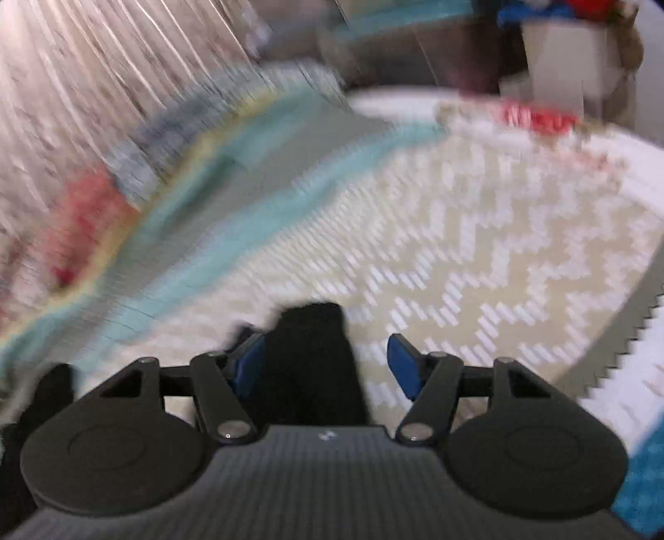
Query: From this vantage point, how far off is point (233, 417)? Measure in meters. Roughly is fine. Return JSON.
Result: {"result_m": 0.06}
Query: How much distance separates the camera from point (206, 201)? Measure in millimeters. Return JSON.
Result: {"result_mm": 528}
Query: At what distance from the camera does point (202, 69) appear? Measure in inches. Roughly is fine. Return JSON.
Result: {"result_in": 39}
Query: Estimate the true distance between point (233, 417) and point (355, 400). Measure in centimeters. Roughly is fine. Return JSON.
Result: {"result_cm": 11}
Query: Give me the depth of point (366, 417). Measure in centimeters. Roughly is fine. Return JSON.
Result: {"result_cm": 16}
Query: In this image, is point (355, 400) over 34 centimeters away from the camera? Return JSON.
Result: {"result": false}
